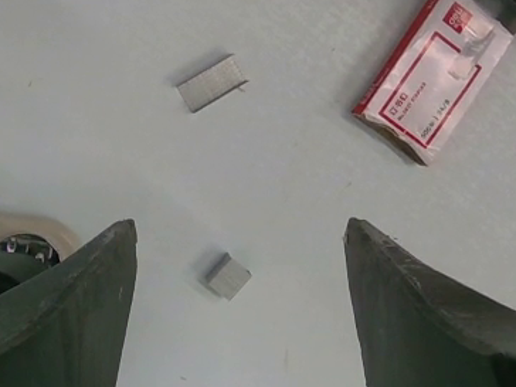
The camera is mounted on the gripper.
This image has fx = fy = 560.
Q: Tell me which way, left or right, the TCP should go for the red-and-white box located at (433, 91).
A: right
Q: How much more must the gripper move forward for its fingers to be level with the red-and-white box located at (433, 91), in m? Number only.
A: 0.081
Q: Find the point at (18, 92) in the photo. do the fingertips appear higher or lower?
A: lower
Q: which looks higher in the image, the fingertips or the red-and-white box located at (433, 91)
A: the red-and-white box located at (433, 91)
